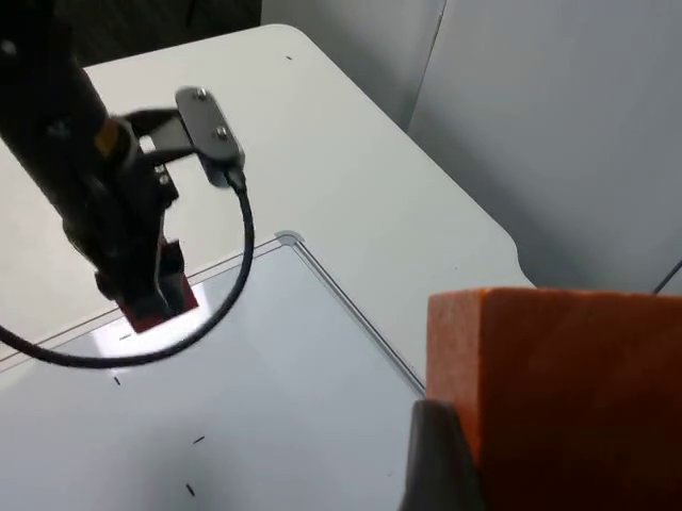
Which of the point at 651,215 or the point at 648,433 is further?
the point at 651,215

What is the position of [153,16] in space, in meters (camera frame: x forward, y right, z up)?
(2.327, -0.660, 0.916)

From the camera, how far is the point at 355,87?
894 millimetres

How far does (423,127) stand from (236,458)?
542 millimetres

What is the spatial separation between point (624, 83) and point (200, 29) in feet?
6.559

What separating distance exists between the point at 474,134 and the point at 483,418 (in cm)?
76.2

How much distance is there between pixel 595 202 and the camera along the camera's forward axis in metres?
0.703

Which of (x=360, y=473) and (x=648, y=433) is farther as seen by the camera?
(x=360, y=473)

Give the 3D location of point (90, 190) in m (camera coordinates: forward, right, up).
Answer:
(0.363, -0.139, 0.047)

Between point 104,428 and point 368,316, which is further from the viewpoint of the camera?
point 368,316

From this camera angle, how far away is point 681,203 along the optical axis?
0.620 meters

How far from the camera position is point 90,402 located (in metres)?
0.547

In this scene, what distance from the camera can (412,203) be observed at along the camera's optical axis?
2.531 ft

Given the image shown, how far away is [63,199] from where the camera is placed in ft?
1.203

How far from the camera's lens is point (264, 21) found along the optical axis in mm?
1147

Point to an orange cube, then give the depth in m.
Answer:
(565, 395), 0.097 m

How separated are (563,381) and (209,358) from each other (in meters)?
0.522

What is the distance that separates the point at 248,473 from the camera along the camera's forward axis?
533 millimetres
